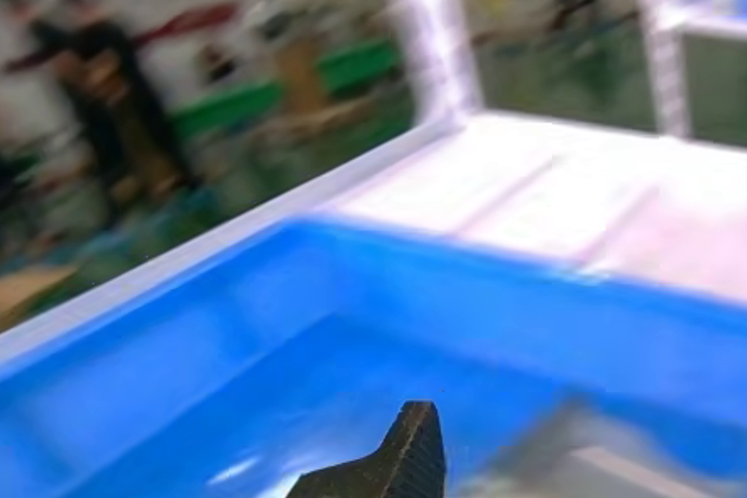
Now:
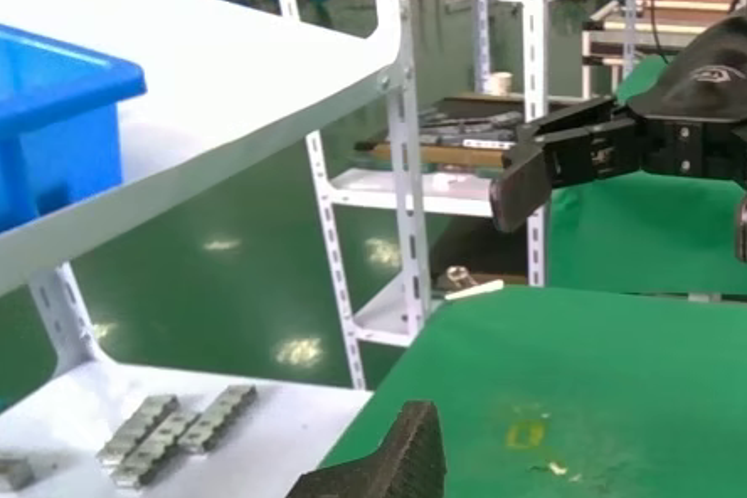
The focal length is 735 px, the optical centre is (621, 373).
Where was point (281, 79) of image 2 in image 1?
out of view
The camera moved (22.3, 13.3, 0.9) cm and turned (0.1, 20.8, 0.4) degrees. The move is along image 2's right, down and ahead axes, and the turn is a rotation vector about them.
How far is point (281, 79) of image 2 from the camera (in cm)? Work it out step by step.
In image 1: out of view, so can't triangulate
Depth by eye ≈ 58.5 cm
